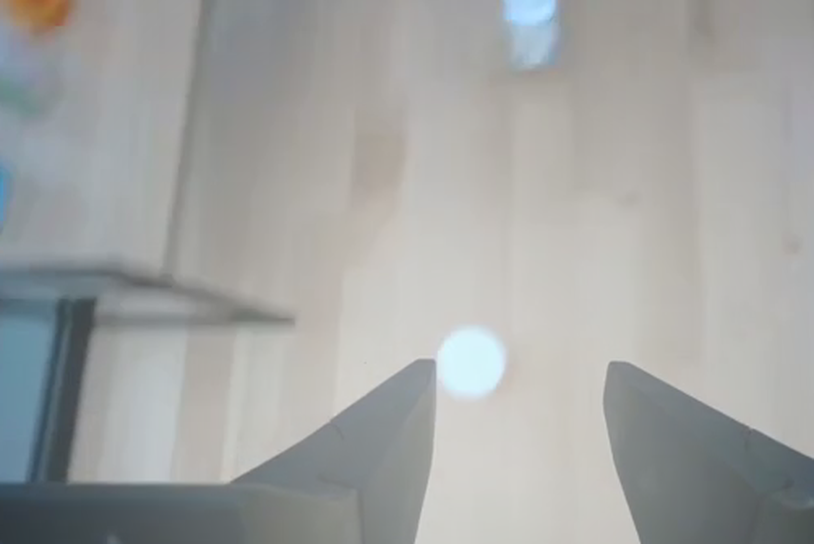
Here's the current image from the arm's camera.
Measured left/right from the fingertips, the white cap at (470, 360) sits 1.4 cm to the left.
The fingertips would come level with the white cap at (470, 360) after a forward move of 20.9 cm.
